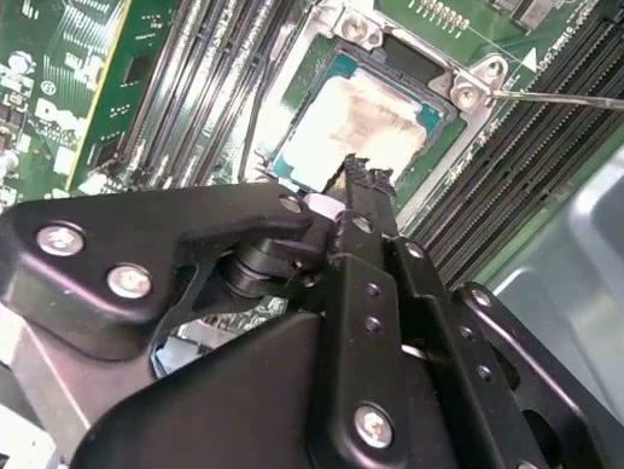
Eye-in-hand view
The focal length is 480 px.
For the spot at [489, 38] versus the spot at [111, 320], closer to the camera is the spot at [111, 320].
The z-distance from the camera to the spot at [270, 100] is 17.6 centimeters.
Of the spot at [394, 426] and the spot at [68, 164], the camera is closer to the spot at [394, 426].
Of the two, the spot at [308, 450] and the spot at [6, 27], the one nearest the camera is the spot at [308, 450].
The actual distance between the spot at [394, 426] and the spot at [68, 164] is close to 18.0 centimeters.
